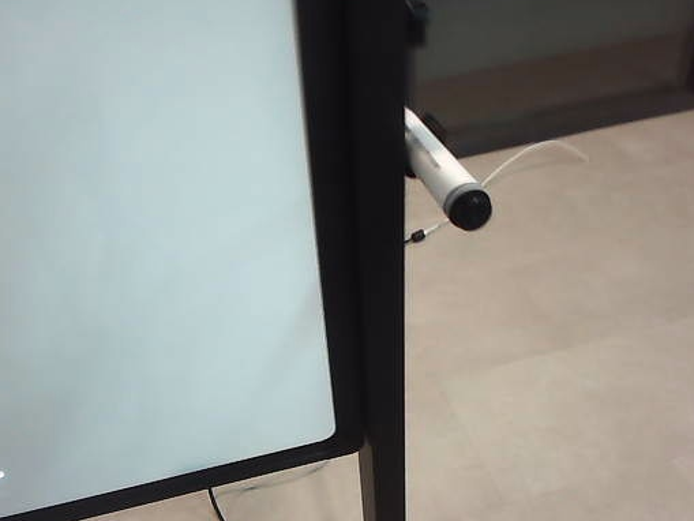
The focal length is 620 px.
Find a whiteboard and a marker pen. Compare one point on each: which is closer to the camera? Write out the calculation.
Whiteboard: pixel (100, 233), depth ≈ 25.1 cm
Marker pen: pixel (441, 179), depth ≈ 22.6 cm
Comparison: 22.6 < 25.1
Closer to the camera: marker pen
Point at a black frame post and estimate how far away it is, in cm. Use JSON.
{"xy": [370, 302], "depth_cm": 28.9}
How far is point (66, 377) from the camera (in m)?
0.29
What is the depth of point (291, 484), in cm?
115.5
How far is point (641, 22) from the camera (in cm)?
190.4
